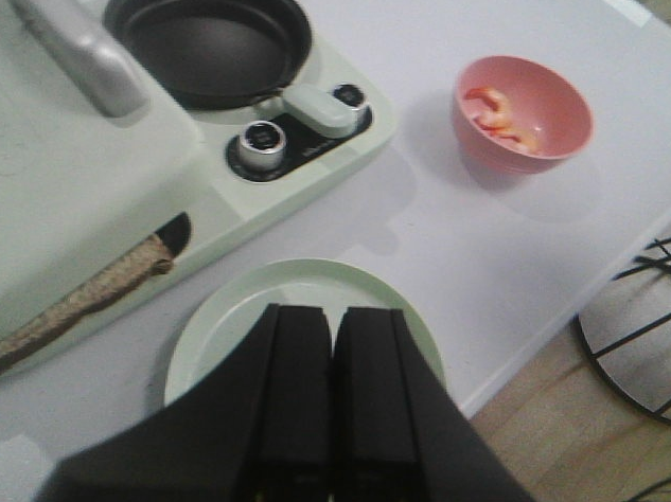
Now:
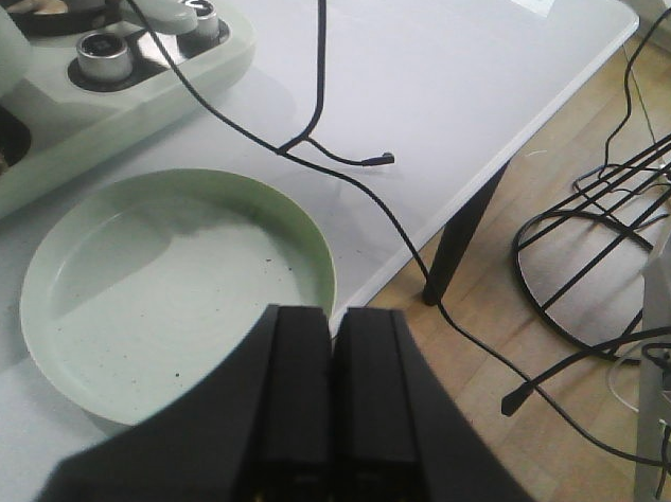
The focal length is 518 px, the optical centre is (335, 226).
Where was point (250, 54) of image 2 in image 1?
[387, 141]
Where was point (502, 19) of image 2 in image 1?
[626, 102]
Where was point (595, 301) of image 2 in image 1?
[650, 356]
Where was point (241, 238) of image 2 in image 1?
hidden
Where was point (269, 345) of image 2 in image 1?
on the gripper
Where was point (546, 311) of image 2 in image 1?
[599, 360]
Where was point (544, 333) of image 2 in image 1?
[593, 380]
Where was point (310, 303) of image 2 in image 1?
hidden
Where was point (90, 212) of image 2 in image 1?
[233, 291]
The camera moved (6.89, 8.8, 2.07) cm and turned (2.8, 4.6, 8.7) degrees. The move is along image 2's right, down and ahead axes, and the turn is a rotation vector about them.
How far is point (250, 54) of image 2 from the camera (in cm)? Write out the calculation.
Match in image 1: (387, 141)
Lens distortion: small
Corrected for the turn = (387, 141) rotated by (-2.8, -4.6, -8.7) degrees = (334, 163)
Shift in y = 163 - 54 = 109 px
Pixels from centre = 163 - 226 = -63 px
Depth = (focal length * move down - pixels from centre * move ahead) / shift = (518 * 8.8 - (-63) * 2.07) / 109 = (4558.4 - (-130.41)) / 109 = 4688.81 / 109 = 43.0 cm
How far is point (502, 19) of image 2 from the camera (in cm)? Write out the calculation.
Match in image 1: (626, 102)
Lens distortion: small
Corrected for the turn = (626, 102) rotated by (-2.8, -4.6, -8.7) degrees = (552, 95)
Shift in y = 95 - 19 = 76 px
Pixels from centre = 95 - 226 = -131 px
Depth = (focal length * move down - pixels from centre * move ahead) / shift = (518 * 8.8 - (-131) * 2.07) / 76 = (4558.4 - (-271.17)) / 76 = 4829.57 / 76 = 63.5 cm
